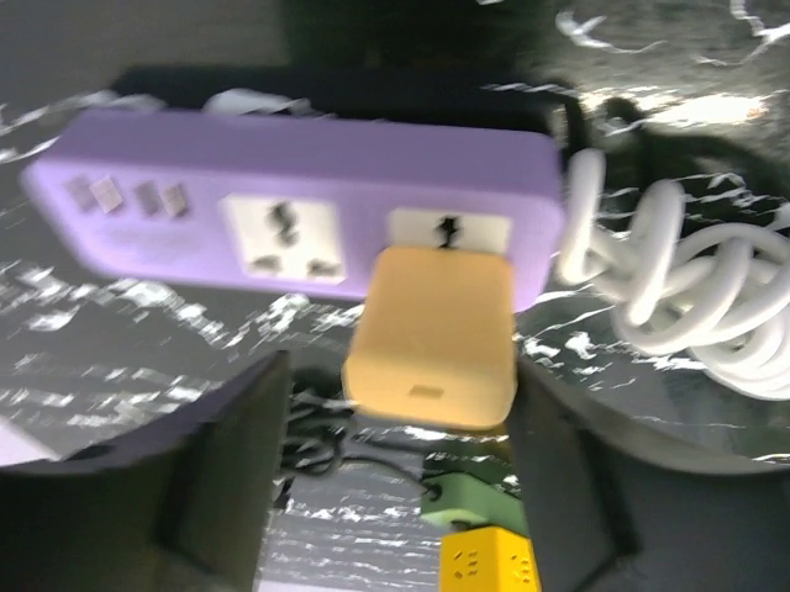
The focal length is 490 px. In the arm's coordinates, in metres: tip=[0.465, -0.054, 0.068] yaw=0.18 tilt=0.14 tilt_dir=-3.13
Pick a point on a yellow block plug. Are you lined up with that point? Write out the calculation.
Yellow block plug: at (432, 357)
Spot straight below the gripper: (394, 364)
Gap right in the image ≈ 0.012 m
Gap up in the image ≈ 0.024 m
Image right, in the arm's axes = (cos(yaw), sin(yaw)) = (cos(0.18), sin(0.18)) = (0.984, 0.179)
Image up, in the arm's axes = (-sin(yaw), cos(yaw)) = (-0.179, 0.984)
Move = gap right × image right + gap up × image up = 0.012 × (0.984, 0.179) + 0.024 × (-0.179, 0.984) = (0.008, 0.026) m
Target = tip + move = (0.465, -0.054) + (0.008, 0.026) = (0.473, -0.028) m
Length of the move = √(0.008² + 0.026²) = 0.027 m
Lined up (within 0.02 m)? 0.027 ≥ 0.02, so no
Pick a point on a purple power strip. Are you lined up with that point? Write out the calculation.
Purple power strip: at (251, 202)
Spot straight below the gripper: (394, 364)
Gap right in the image ≈ -0.046 m
Gap up in the image ≈ 0.037 m
Image right, in the arm's axes = (cos(yaw), sin(yaw)) = (cos(0.18), sin(0.18)) = (0.984, 0.179)
Image up, in the arm's axes = (-sin(yaw), cos(yaw)) = (-0.179, 0.984)
Move = gap right × image right + gap up × image up = -0.046 × (0.984, 0.179) + 0.037 × (-0.179, 0.984) = (-0.052, 0.028) m
Target = tip + move = (0.465, -0.054) + (-0.052, 0.028) = (0.413, -0.026) m
Length of the move = √((-0.052)² + 0.028²) = 0.059 m
Lined up (within 0.02 m)? 0.059 ≥ 0.02, so no
